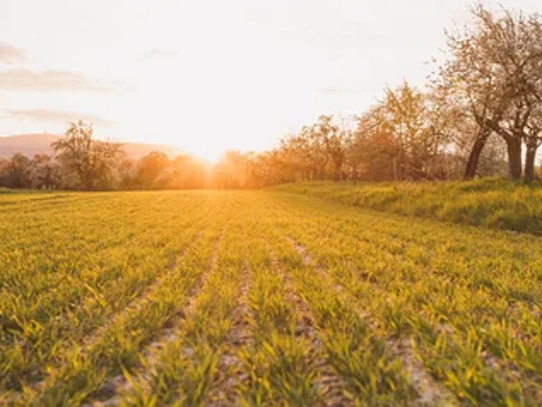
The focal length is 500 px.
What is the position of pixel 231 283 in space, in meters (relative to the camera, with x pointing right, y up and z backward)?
(-0.44, -0.92, -5.96)

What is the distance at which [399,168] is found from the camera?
207ft

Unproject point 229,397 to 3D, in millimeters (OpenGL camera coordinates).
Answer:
(-209, -1044, -2797)

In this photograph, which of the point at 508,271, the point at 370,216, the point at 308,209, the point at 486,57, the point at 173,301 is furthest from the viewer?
the point at 486,57

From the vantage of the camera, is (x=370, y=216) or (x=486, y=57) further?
(x=486, y=57)

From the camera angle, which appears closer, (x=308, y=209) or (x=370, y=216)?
(x=370, y=216)

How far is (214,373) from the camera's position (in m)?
3.11

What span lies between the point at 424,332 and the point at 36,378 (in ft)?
8.47

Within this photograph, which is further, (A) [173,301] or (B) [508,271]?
(B) [508,271]

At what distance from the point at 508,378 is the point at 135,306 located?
338 centimetres

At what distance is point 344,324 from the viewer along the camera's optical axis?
3.92m

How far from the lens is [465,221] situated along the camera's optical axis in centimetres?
1401

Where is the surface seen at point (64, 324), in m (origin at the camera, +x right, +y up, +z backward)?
(-1.66, -0.97, -4.32)

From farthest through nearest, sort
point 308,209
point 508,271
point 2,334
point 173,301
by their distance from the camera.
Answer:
point 308,209
point 508,271
point 173,301
point 2,334

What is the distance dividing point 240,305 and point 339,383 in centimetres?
223

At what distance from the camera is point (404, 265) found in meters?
6.63

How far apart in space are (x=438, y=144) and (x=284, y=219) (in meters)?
37.2

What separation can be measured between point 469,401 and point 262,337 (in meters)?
1.61

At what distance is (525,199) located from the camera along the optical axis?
12908 millimetres

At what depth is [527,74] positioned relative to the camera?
25.9m

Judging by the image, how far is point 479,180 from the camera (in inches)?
775

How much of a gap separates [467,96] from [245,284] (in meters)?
26.7

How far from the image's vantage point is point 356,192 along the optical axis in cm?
3112
